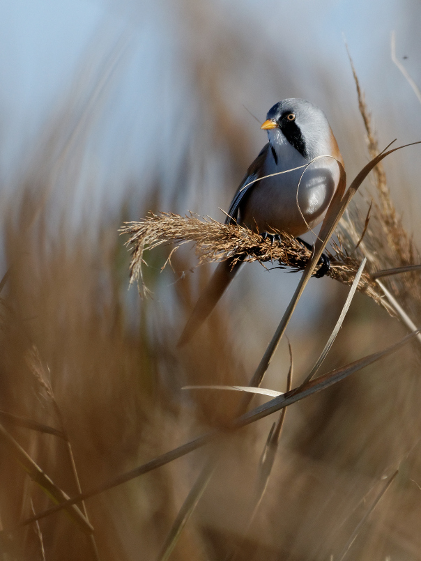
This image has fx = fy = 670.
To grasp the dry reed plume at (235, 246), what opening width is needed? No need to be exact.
2cm
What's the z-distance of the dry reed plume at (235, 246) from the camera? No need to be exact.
37cm
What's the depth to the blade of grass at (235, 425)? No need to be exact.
33cm
